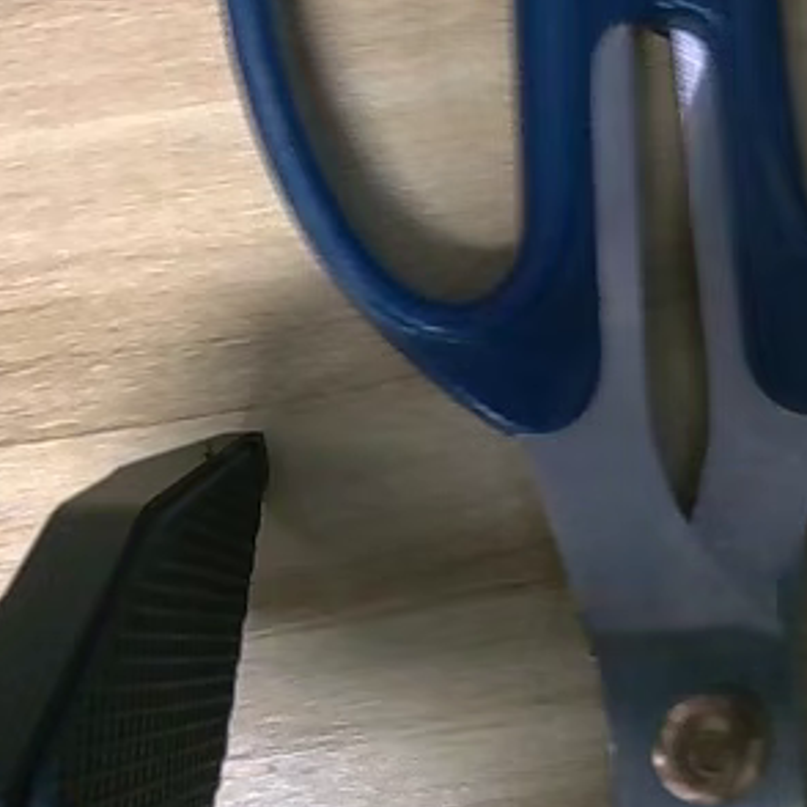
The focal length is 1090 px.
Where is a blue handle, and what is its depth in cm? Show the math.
Pixel: (517, 352)
Edges: (237, 65), (588, 65)
Apparent size = 588 - 237 = 351 px
Real size: about 3.3 cm
Depth = focal length * real size / apparent size = 1090 * 3.3 / 351 = 10.2 cm
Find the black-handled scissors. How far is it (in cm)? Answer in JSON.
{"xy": [687, 599], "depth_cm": 9.7}
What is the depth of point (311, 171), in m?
0.10
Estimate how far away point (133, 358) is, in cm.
10.5
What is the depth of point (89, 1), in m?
0.11
